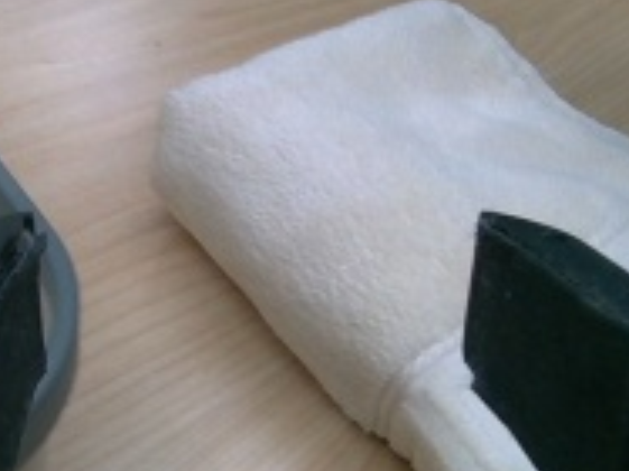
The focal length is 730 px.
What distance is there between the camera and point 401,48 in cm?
29.4

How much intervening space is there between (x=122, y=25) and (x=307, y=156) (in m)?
0.173

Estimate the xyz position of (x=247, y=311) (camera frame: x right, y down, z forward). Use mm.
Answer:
(-24, 26, 252)

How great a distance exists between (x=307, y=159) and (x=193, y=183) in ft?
0.124

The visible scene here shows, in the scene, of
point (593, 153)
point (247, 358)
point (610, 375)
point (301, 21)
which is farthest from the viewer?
point (301, 21)

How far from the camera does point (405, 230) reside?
218 millimetres

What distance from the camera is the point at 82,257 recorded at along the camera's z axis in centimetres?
24.9

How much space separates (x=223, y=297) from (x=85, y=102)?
116mm

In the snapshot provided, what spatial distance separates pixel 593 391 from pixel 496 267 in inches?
0.81

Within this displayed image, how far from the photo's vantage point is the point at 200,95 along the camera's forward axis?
0.241 m

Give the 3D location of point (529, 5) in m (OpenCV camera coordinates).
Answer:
(0.122, -0.135, 0.452)

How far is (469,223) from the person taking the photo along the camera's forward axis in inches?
8.94

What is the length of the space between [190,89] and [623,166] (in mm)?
154

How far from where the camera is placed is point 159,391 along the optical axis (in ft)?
0.729

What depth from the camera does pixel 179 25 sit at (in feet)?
1.185

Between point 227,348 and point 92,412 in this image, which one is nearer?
point 92,412

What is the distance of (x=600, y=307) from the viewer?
0.262 feet

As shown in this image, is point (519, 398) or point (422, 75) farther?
point (422, 75)

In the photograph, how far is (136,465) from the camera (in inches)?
8.06

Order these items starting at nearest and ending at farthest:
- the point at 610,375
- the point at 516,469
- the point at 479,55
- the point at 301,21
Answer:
the point at 610,375
the point at 516,469
the point at 479,55
the point at 301,21

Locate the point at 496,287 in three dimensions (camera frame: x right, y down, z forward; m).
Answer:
(0.022, 0.006, 0.096)

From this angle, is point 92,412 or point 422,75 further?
point 422,75
